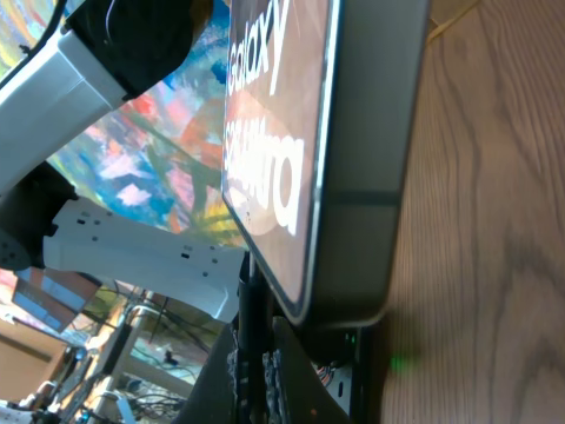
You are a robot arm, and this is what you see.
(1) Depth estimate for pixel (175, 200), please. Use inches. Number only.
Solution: 49.0
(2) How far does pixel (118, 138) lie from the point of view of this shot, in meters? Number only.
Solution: 1.081
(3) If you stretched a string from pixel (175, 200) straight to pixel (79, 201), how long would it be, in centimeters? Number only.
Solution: 89.1
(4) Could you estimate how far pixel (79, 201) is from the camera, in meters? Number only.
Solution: 0.366
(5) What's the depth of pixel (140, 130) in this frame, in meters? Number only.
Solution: 1.043
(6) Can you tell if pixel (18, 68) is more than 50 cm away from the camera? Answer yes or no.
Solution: no
